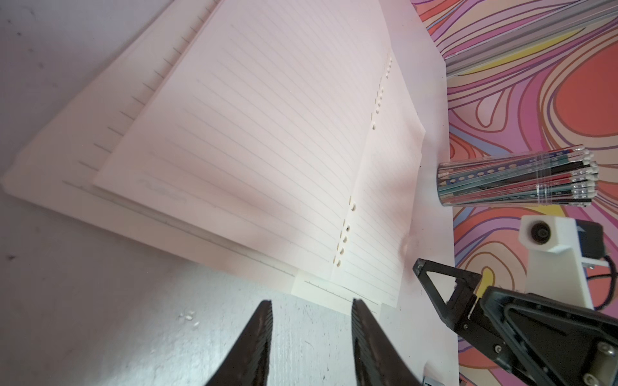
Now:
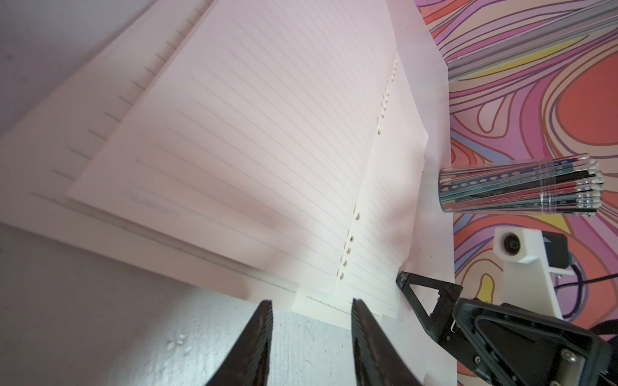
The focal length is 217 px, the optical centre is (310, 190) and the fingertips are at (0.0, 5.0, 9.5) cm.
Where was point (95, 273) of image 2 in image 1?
[115, 252]
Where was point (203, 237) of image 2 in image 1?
[209, 221]
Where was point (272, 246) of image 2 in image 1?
[272, 232]
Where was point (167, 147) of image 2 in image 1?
[175, 142]
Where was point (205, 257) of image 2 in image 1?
[210, 239]
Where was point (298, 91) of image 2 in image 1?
[294, 90]
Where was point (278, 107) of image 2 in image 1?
[276, 105]
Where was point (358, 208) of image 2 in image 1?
[353, 200]
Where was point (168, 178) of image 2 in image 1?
[177, 169]
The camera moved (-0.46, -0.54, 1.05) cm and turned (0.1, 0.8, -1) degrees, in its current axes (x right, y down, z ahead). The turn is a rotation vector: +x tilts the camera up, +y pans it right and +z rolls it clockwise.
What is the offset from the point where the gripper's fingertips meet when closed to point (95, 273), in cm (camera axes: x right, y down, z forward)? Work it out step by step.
Match in image 1: (115, 252)
Lens distortion: small
Corrected for the turn = (115, 252) rotated by (-0.1, -0.8, 1) degrees = (108, 250)
Shift in y = 250 - 273 = -23 px
Pixels from centre = 250 - 190 = 60 px
Depth = (focal length * move down - pixels from centre * move ahead) / shift = (217 * (-0.54) - 60 * 1.05) / (-23) = (-117.18 - 63) / (-23) = -180.18 / (-23) = 7.8 cm
Right of the camera: about -7.8 cm
Down from the camera: about 2.8 cm
Offset = (right, down, depth) - fingertips = (-7.8, 2.8, 7.8) - (0.0, 5.0, 9.5) = (-7.8, -2.2, -1.7) cm
Between the fingers? no
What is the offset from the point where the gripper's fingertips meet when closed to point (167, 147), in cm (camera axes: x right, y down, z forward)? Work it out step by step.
Match in image 1: (175, 142)
Lens distortion: small
Corrected for the turn = (175, 142) rotated by (-0.1, -0.8, 1) degrees = (172, 140)
Shift in y = 140 - 147 = -7 px, too small to triangulate
Depth by eye: about 9.2 cm
Right of the camera = (x - centre x) * depth / focal length = (167 - 310) * 9.2 / 217 = -6.1 cm
Down from the camera = (y - centre y) * depth / focal length = (147 - 190) * 9.2 / 217 = -1.8 cm
Offset = (right, down, depth) - fingertips = (-6.1, -1.8, 9.2) - (0.0, 5.0, 9.5) = (-6.1, -6.8, -0.3) cm
Between the fingers? no
